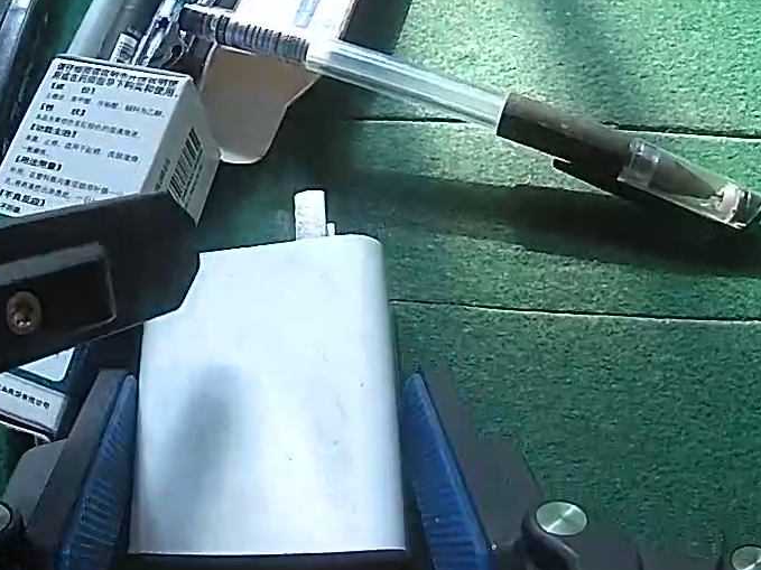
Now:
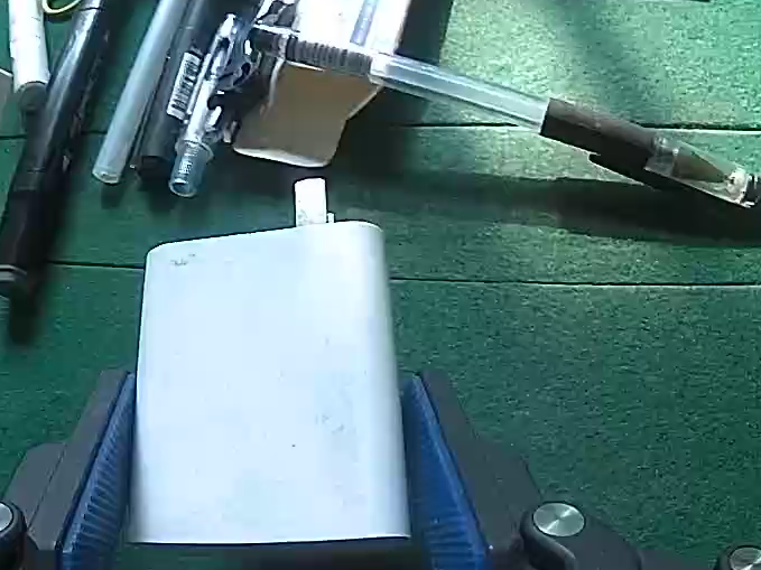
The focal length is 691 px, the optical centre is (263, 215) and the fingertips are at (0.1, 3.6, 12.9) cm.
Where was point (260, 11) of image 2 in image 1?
out of view
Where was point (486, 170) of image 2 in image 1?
[436, 172]
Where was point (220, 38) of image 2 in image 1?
[158, 18]
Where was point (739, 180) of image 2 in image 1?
[729, 197]
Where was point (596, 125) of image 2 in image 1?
[562, 127]
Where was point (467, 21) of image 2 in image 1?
[432, 4]
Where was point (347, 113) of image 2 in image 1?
[284, 104]
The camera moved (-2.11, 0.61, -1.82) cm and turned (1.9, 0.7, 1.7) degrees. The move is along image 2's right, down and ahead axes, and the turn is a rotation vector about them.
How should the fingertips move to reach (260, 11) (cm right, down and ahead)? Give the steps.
Same point in image 1: out of view, so can't triangulate
Depth by eye: about 21.8 cm
Right of the camera: about -0.1 cm
Down from the camera: about -6.6 cm
From the fingertips = (right, down, depth) - fingertips = (-0.1, -6.6, 21.8) - (0.1, 3.6, 12.9) = (-0.2, -10.2, 8.9) cm
Would the fingertips close on that exact spot? no
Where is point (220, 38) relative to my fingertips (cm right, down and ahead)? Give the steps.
Same point in image 1: (158, 18)
Lens distortion: small
Without the rotation = (158, 18) rotated by (-1.9, -0.7, -1.7) degrees = (145, 45)
Parallax in x = 145 - 220 = -75 px
Pixels from centre = 145 - 263 = -118 px
Depth = (focal length * move right - pixels from centre * move ahead) / parallax = (691 * (-2.11) - (-118) * (-1.82)) / (-75) = (-1458.01 - 214.76) / (-75) = -1672.77 / (-75) = 22.3 cm
Right of the camera: about -1.4 cm
Down from the camera: about -5.9 cm
From the fingertips = (right, down, depth) - fingertips = (-1.4, -5.9, 22.3) - (0.1, 3.6, 12.9) = (-1.5, -9.5, 9.4) cm
Would the fingertips close on that exact spot? no
